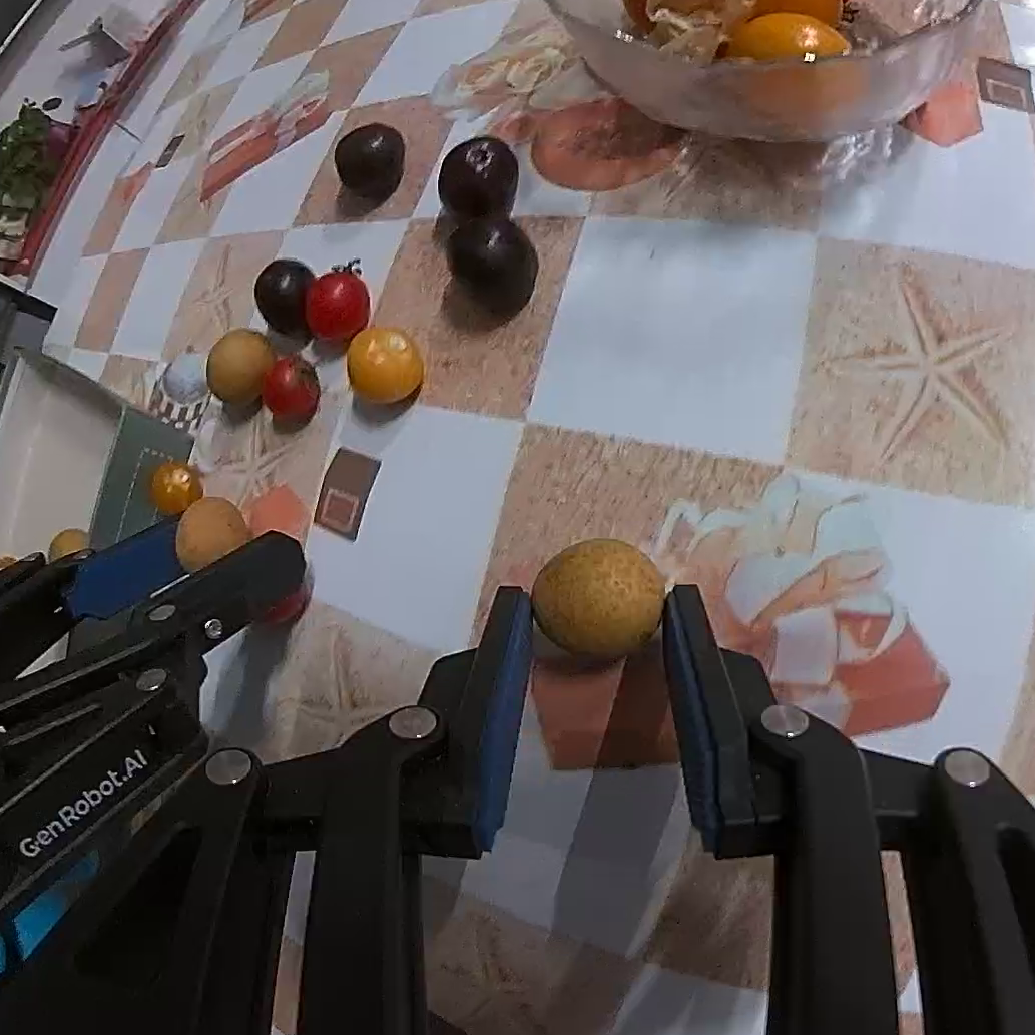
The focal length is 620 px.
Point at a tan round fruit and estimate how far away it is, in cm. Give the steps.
Position in the image: (600, 592)
Edge pixels: (533, 585), (660, 609)
Size in the image = √((660 - 533)² + (609 - 585)²) = 129 px
Actual size ≈ 2.5 cm
Depth = focal length × actual size / size in the image = 620 × 2.5 / 129 = 12.0 cm
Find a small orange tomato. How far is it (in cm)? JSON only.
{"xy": [177, 484], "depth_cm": 18.7}
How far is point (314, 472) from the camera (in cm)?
18.1
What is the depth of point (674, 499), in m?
0.143
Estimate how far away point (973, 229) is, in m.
0.134
